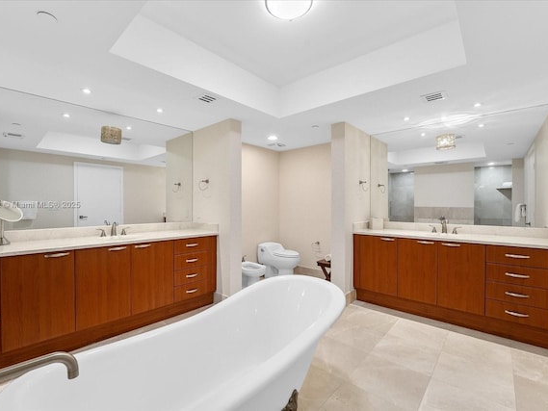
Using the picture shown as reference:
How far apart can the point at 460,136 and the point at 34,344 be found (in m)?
4.47

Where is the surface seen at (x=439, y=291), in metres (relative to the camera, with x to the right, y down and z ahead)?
(1.69, 0.88, 2.82)

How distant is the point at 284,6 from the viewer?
1.74 m

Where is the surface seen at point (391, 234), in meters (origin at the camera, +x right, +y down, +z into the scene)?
(1.33, 0.33, 3.11)

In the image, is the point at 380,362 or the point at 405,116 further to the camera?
the point at 405,116

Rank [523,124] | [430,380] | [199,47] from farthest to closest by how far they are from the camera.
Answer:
[523,124] → [199,47] → [430,380]

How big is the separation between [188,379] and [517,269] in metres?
2.80

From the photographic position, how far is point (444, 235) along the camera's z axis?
297cm

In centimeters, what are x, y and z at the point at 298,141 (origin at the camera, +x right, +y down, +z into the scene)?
(36, -99, 417)

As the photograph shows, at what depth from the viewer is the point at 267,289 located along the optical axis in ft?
6.66

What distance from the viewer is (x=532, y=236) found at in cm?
275

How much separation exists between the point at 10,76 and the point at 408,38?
321 cm

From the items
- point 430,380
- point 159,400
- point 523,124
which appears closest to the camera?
point 159,400

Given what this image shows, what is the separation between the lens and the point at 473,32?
5.46 feet

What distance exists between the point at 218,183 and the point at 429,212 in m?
2.59

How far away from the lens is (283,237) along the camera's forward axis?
4.87m

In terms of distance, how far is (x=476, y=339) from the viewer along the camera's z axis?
250cm

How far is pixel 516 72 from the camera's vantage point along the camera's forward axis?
210cm

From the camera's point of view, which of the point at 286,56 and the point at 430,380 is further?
the point at 286,56

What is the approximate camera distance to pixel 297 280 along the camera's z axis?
2113 mm

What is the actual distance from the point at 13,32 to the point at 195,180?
2.18 meters

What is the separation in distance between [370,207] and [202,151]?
2.40 meters

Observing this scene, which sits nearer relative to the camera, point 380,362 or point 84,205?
point 380,362
